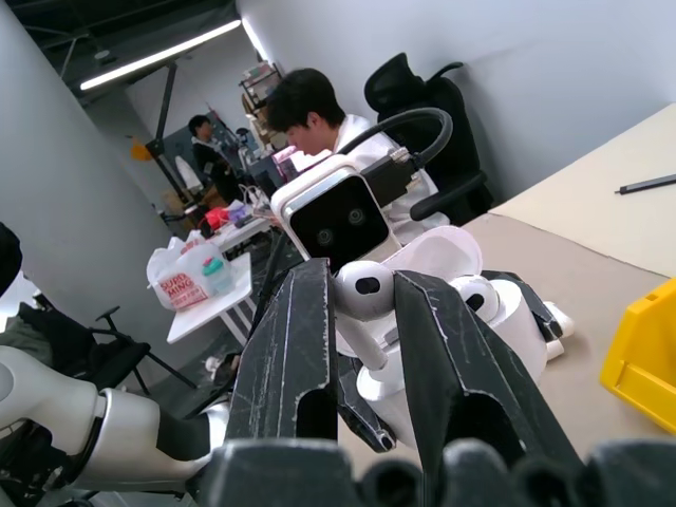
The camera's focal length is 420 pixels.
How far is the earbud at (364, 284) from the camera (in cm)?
10.7
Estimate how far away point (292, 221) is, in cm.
18.0
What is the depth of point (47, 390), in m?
0.264
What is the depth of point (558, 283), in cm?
46.0
